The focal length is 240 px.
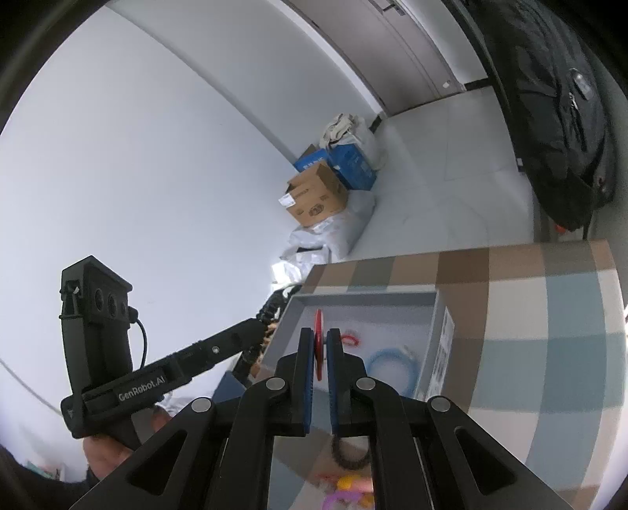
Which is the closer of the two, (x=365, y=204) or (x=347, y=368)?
(x=347, y=368)

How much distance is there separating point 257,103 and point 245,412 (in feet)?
4.99

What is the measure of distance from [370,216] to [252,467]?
1.18 m

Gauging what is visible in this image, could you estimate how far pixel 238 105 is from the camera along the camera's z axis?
3.429 feet

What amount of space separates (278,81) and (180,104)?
72.6 centimetres

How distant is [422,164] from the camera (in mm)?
1146

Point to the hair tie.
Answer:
(349, 459)

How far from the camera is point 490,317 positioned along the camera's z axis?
0.18m

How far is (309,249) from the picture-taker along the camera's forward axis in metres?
1.21

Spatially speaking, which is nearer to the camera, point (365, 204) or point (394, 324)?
point (394, 324)

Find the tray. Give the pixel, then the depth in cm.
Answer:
(353, 300), 24.0 cm

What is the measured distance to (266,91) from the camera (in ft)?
3.81

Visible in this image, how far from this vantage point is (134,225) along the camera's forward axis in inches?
29.33

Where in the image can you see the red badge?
[319, 337]

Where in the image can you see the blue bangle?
(393, 367)

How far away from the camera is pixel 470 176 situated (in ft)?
2.82

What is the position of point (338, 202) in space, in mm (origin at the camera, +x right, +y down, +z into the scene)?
(83, -323, 1085)

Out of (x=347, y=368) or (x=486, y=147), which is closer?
(x=347, y=368)

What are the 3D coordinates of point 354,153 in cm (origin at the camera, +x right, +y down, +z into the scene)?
(18.7, -66.1, 122.2)

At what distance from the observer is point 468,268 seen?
8.81 inches

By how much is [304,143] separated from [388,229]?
0.81 metres
